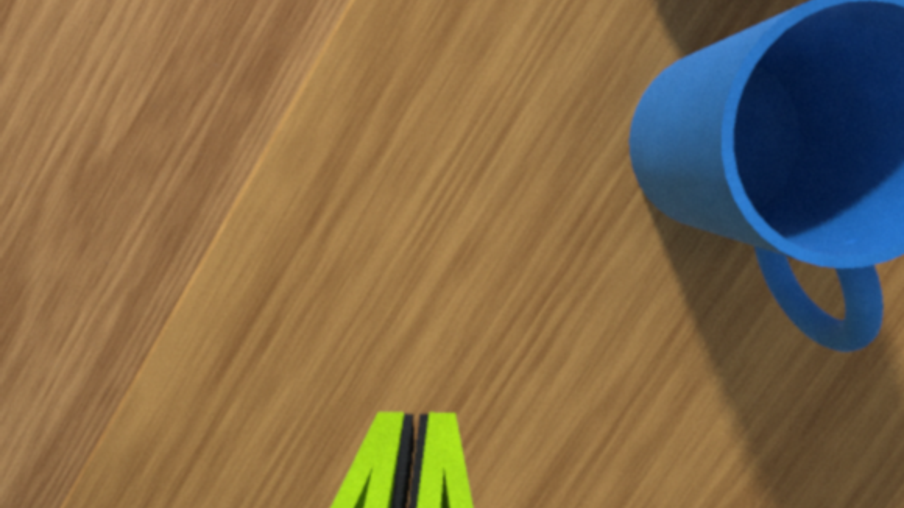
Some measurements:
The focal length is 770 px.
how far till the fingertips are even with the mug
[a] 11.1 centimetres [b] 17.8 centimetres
b
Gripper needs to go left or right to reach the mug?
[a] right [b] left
a
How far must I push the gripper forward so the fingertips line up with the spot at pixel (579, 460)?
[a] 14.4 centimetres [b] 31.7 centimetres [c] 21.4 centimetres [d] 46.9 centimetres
a
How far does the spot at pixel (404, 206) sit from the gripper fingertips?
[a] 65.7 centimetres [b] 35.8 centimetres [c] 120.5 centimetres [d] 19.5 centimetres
d
